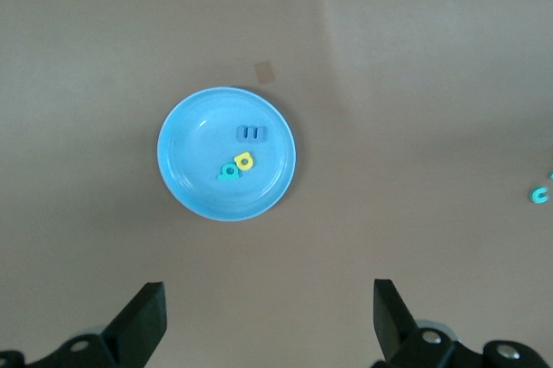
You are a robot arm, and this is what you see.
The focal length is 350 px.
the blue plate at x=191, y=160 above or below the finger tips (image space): above
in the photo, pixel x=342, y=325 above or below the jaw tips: below
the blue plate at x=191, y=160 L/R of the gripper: left
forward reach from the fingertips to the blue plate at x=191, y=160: 363 millimetres
